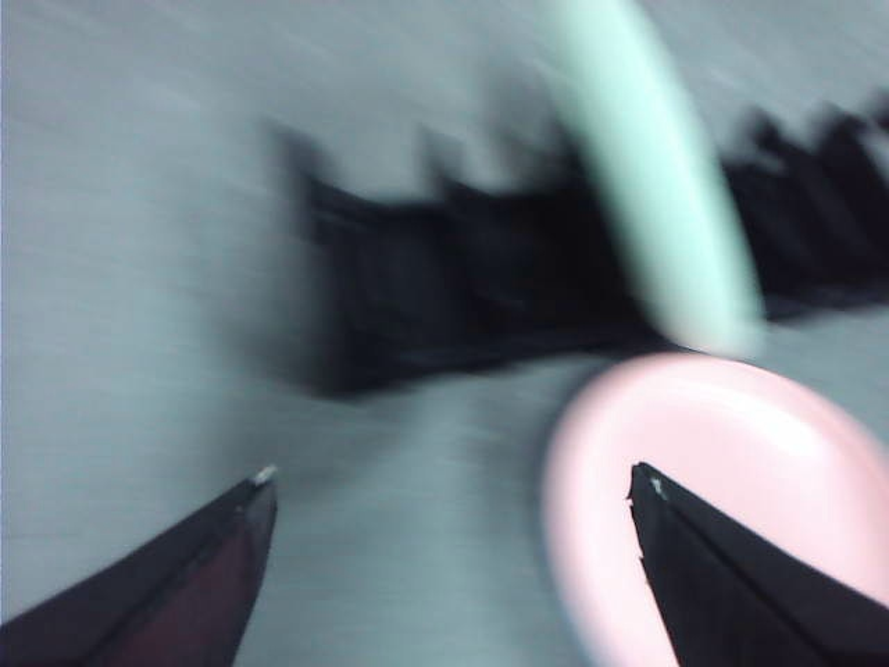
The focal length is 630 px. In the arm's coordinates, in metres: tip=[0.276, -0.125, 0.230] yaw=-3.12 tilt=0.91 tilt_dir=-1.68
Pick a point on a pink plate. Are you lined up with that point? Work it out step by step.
Pink plate: pixel (752, 441)
Where the gripper would land if lowered vertically: (389, 623)
Gap right in the picture ≈ 0.208 m
Gap up in the picture ≈ 0.101 m
Picture right, in the arm's axes = (cos(yaw), sin(yaw)) = (cos(-3.12), sin(-3.12)) = (-1.000, -0.022)
Picture up, in the arm's axes = (-sin(yaw), cos(yaw)) = (0.022, -1.000)
Move = gap right × picture right + gap up × picture up = 0.208 × (-1.000, -0.022) + 0.101 × (0.022, -1.000) = (-0.206, -0.106) m
Goal = tip + move = (0.276, -0.125) + (-0.206, -0.106) = (0.070, -0.231) m
Length of the move = √((-0.206)² + (-0.106)²) = 0.232 m
Lined up (within 0.02 m)? 0.232 ≥ 0.02, so no
